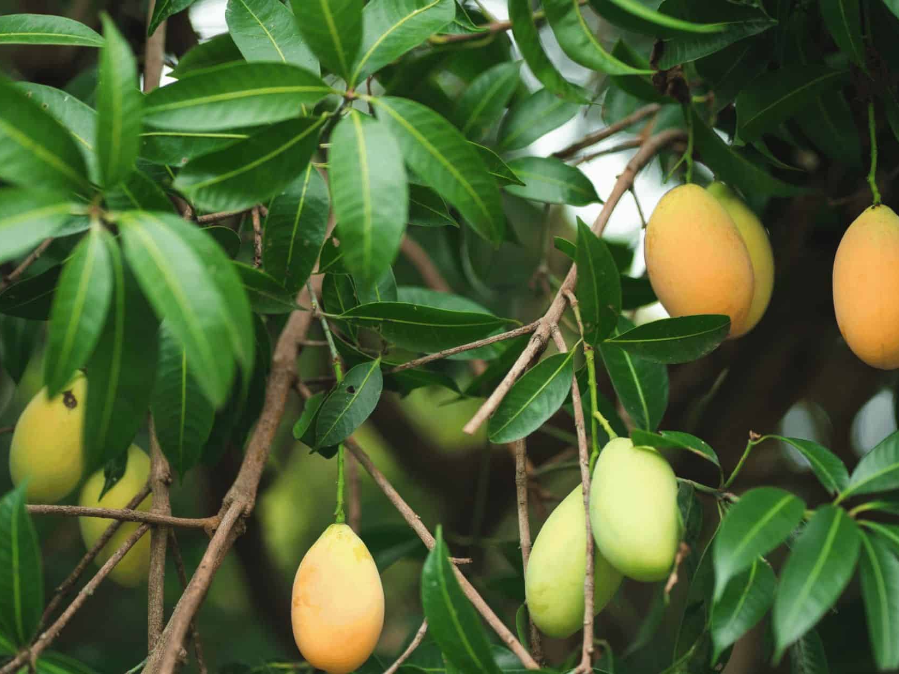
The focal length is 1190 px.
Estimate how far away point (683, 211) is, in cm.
56.8
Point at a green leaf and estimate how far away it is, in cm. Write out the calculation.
Position in the image: (118, 369)
Edges: (104, 463), (126, 230)
Size in pixels = √((126 - 104)² + (463 - 230)²) = 234 px
Actual size ≈ 8.2 cm
Distance = focal length · actual size / size in pixels = 1190 · 8.2 / 234 = 41.7 cm
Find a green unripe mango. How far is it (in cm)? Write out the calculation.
Position in the image: (565, 571)
Edges: (562, 637), (578, 484)
Size in pixels = √((578 - 562)² + (637 - 484)²) = 154 px
Actual size ≈ 6.3 cm
Distance = focal length · actual size / size in pixels = 1190 · 6.3 / 154 = 48.7 cm
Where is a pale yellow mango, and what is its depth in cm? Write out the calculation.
Position in the image: (883, 289)
Edges: (875, 206), (890, 368)
Size in pixels = √((890 - 875)² + (368 - 206)²) = 163 px
Actual size ≈ 7.3 cm
Distance = focal length · actual size / size in pixels = 1190 · 7.3 / 163 = 53.3 cm
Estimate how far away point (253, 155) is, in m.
0.449
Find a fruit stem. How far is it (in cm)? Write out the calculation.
Position in the image: (873, 154)
Edges: (871, 101), (875, 205)
Size in pixels = √((875 - 871)² + (205 - 101)²) = 104 px
Actual size ≈ 4.9 cm
Distance = focal length · actual size / size in pixels = 1190 · 4.9 / 104 = 56.1 cm
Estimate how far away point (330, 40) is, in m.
0.447
